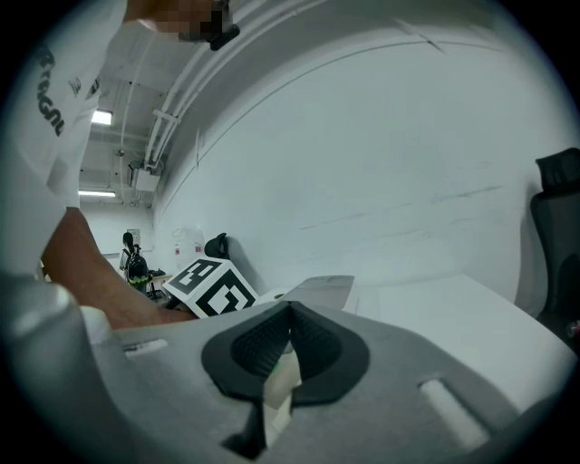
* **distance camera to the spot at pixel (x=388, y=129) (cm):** 45
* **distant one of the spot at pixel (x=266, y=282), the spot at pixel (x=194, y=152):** spot at pixel (x=194, y=152)
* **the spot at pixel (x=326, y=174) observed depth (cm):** 61
